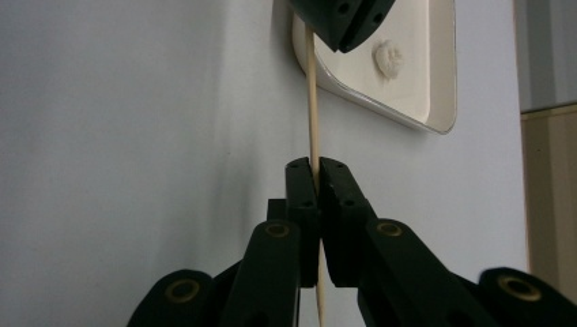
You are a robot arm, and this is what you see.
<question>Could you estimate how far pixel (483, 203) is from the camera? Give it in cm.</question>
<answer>28.2cm</answer>
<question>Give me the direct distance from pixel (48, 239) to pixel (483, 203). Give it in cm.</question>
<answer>32.4cm</answer>
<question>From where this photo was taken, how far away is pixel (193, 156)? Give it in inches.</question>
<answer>4.4in</answer>
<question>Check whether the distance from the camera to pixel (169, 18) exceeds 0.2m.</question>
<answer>Nope</answer>
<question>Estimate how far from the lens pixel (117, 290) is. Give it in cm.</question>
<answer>9.1cm</answer>
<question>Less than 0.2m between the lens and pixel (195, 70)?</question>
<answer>Yep</answer>
